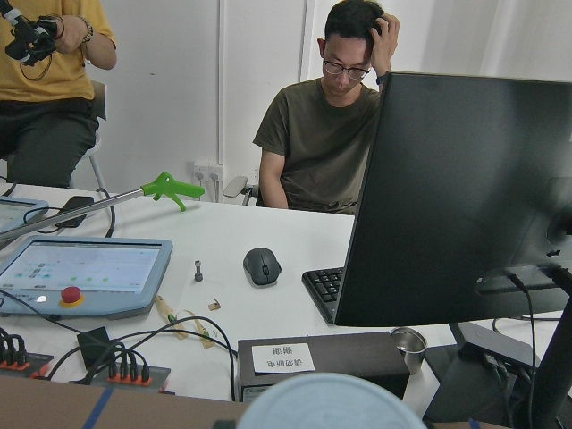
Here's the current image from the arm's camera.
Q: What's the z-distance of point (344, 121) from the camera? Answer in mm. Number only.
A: 1388
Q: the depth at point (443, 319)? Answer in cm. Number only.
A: 54.6
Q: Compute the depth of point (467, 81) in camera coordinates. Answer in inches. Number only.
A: 15.1
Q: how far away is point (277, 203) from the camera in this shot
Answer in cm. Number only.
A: 139.3
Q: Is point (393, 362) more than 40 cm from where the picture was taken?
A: yes
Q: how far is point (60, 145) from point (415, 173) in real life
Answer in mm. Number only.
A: 1281
